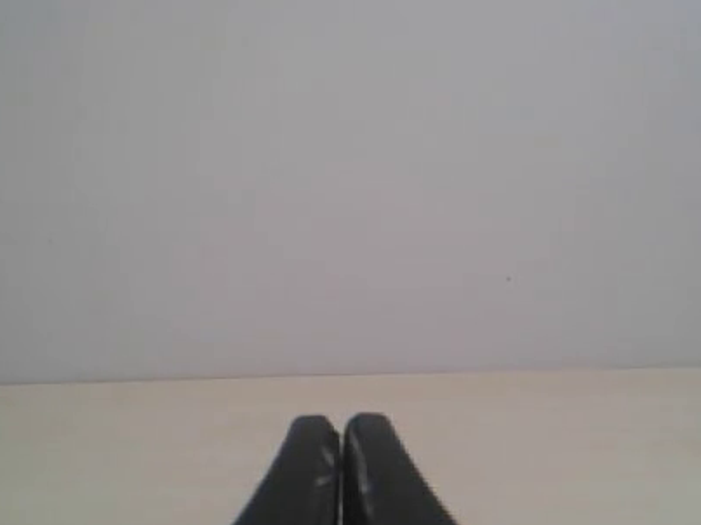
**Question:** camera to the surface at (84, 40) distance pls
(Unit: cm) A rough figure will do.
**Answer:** The estimated depth of the surface at (84, 40) from the camera is 61 centimetres.

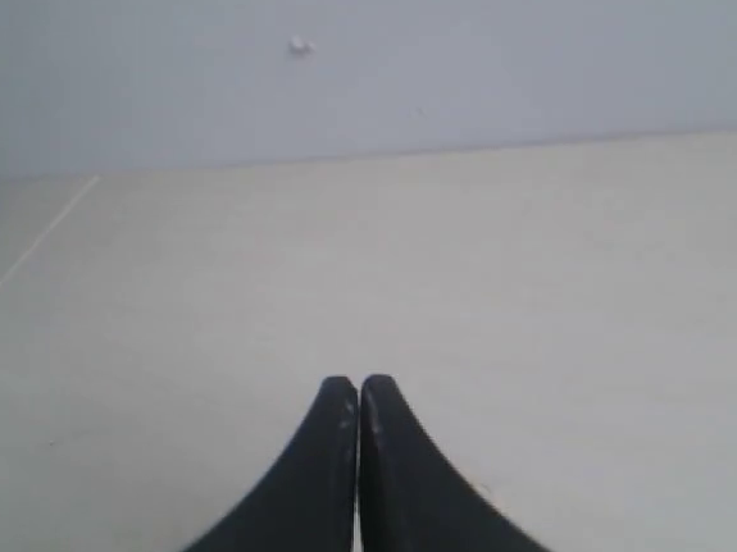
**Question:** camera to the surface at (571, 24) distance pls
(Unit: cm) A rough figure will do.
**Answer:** The estimated depth of the surface at (571, 24) from the camera is 40 centimetres.

